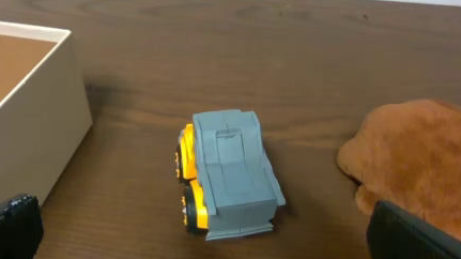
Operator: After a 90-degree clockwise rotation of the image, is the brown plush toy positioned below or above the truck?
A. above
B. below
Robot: B
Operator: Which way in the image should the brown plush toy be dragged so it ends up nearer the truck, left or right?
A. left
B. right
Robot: A
